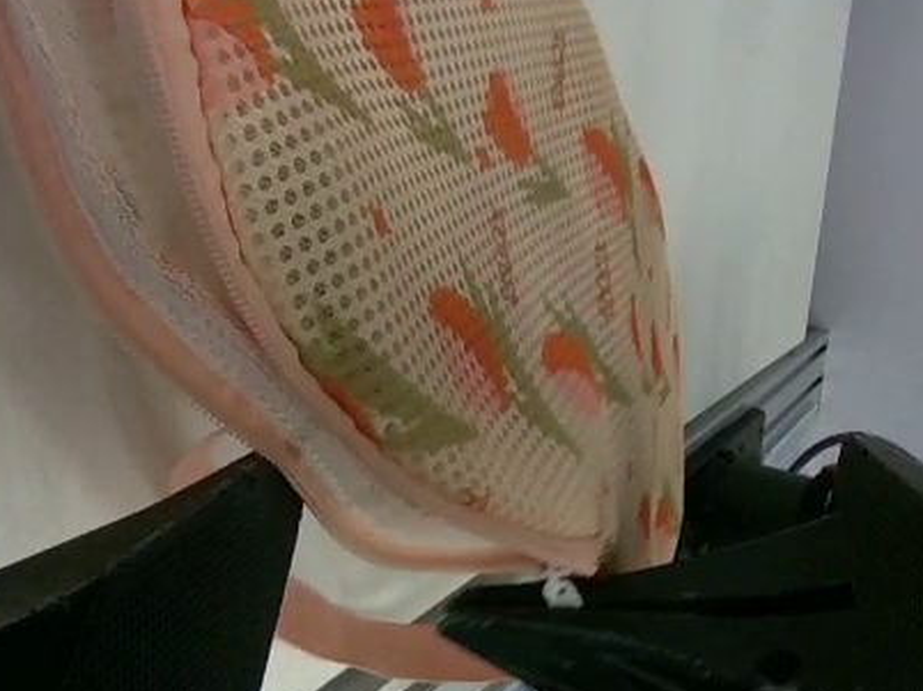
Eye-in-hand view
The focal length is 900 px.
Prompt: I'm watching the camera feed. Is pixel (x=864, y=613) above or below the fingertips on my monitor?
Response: Below.

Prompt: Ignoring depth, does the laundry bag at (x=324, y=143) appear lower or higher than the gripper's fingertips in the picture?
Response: Higher.

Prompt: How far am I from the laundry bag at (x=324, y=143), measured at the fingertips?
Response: 6.2 cm.

